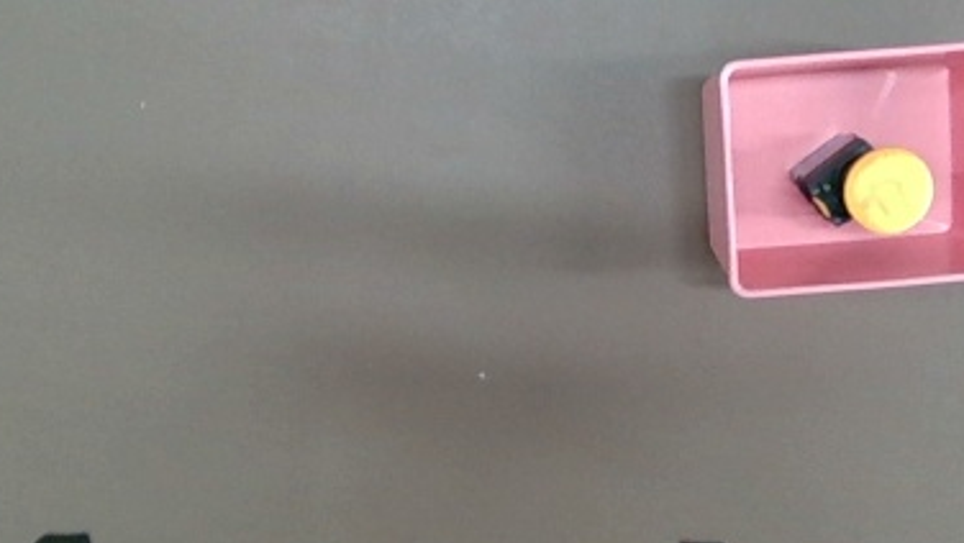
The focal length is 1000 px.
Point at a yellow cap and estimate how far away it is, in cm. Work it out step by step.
Location: (890, 178)
Endpoints: (844, 192), (931, 192)
Apparent size = 931 − 844 = 87 px
Real size ≈ 4.0 cm
Distance from the camera = focal length × real size / apparent size = 1000 × 4.0 / 87 = 46.0 cm
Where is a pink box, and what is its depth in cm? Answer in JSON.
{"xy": [947, 101], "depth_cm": 51.2}
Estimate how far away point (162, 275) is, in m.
0.529
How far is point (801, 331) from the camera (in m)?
0.530
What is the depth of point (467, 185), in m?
0.522
